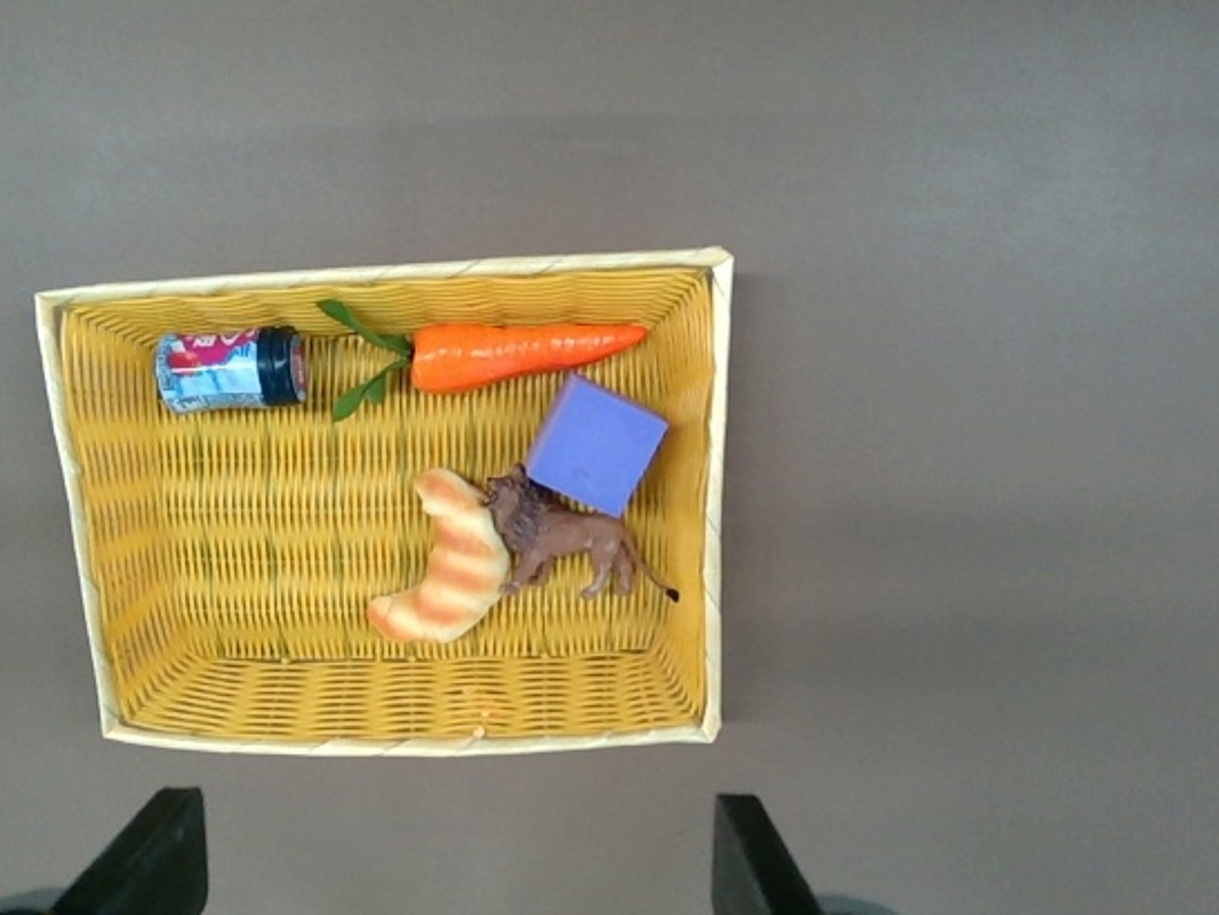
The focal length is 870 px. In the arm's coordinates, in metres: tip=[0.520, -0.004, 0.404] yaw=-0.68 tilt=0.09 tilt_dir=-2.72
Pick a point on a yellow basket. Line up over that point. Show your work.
Yellow basket: pixel (240, 534)
Where the gripper would land: (526, 475)
Offset right in the image ~ -0.191 m
Offset up in the image ~ -0.041 m
Image right, in the arm's axes = (cos(yaw), sin(yaw)) = (cos(-0.68), sin(-0.68)) = (0.778, -0.629)
Image up, in the arm's axes = (-sin(yaw), cos(yaw)) = (0.629, 0.778)
Move = offset right * image right + offset up * image up = -0.191 * (0.778, -0.629) + (-0.041) * (0.629, 0.778) = (-0.174, 0.088) m
Goal = tip + move = (0.520, -0.004) + (-0.174, 0.088) = (0.346, 0.084) m
Length of the move = sqrt((-0.174)**2 + 0.088**2) = 0.195 m
Already lined up (within 0.02 m)? 0.195 >= 0.02, so no
